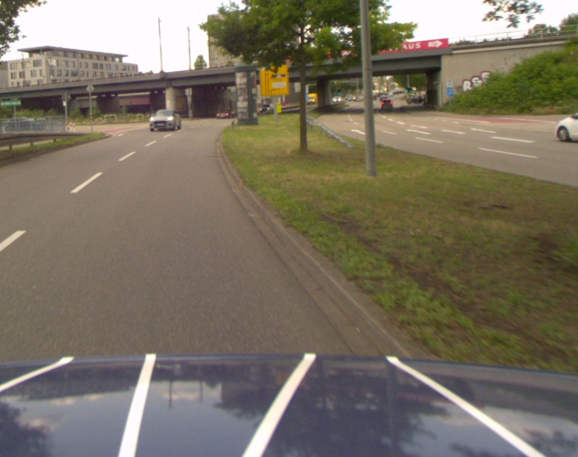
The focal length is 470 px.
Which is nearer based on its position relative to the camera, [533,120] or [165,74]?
[533,120]

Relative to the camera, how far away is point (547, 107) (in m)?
43.8

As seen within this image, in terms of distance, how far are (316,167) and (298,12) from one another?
449cm

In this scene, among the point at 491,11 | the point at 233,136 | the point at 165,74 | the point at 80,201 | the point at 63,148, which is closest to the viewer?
the point at 491,11

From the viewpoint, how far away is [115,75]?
68.0 m

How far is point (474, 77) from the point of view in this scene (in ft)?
177

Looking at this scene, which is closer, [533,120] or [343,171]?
[343,171]

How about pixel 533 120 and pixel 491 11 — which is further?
pixel 533 120

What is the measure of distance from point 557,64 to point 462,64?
8.14 metres

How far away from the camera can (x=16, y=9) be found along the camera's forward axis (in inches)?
451

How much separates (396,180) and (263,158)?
16.6 feet

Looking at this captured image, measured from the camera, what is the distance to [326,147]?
19353 mm

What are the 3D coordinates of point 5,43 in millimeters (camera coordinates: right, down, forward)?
(-9105, -5802, 12895)

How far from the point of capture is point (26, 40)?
14.2m

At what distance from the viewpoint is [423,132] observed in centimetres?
3098

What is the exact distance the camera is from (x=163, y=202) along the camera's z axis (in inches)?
338

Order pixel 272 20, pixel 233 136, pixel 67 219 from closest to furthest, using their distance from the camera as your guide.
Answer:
pixel 67 219 < pixel 272 20 < pixel 233 136

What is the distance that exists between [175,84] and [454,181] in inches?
2480

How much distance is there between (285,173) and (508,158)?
8463 mm

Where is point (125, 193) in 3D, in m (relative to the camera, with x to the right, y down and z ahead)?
(-3.34, -0.61, 9.37)

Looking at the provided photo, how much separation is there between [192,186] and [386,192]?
3997mm

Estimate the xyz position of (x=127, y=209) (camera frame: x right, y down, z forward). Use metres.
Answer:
(-2.77, -0.25, 7.93)

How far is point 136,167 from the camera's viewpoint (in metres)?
13.5
